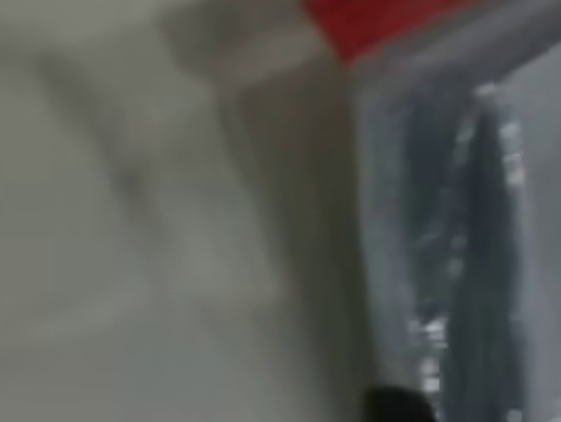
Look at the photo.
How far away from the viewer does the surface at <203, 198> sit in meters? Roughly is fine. about 0.17 m
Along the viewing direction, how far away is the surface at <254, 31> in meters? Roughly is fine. about 0.18 m
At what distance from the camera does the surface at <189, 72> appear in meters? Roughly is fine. about 0.17 m
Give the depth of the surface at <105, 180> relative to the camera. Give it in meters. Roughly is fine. about 0.16 m
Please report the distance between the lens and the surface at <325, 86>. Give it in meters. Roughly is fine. about 0.19 m
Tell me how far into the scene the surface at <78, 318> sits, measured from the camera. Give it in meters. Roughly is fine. about 0.15 m
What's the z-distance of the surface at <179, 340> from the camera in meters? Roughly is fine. about 0.16 m
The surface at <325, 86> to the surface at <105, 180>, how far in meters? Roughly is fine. about 0.05 m
